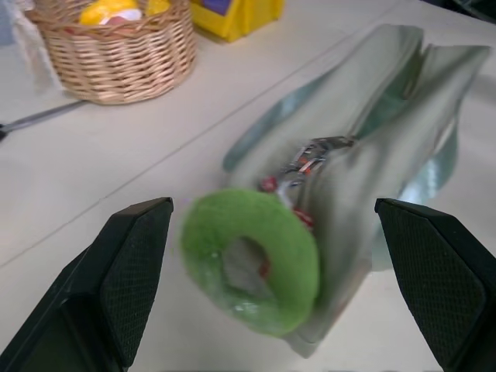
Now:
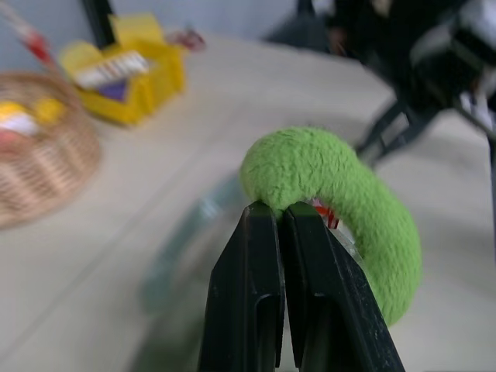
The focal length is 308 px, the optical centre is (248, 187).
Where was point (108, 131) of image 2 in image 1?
[202, 42]
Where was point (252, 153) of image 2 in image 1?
moved
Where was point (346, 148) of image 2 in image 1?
moved
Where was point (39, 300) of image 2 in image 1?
[129, 163]
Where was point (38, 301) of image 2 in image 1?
[127, 164]
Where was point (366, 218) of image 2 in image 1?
moved
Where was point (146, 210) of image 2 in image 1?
[229, 114]
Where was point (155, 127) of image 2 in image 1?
[247, 47]
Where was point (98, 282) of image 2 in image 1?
[178, 161]
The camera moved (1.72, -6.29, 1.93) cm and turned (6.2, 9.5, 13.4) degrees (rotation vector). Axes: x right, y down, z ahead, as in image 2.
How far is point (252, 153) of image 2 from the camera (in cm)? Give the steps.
In image 1: it moved, so can't triangulate
Estimated depth ≈ 10.2 cm
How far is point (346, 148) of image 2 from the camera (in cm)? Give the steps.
In image 1: it moved, so can't triangulate
Estimated depth ≈ 10.6 cm
